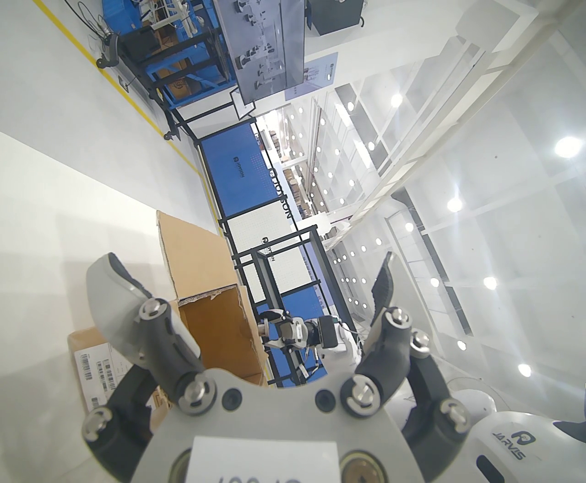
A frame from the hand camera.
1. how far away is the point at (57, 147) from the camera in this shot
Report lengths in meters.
1.071 meters
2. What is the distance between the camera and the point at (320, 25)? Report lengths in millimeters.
2832 millimeters
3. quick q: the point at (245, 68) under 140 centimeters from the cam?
no
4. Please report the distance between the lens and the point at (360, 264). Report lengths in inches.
240.3 inches
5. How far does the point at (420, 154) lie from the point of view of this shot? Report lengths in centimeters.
443.8 centimeters
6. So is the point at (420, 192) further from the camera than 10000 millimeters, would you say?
no
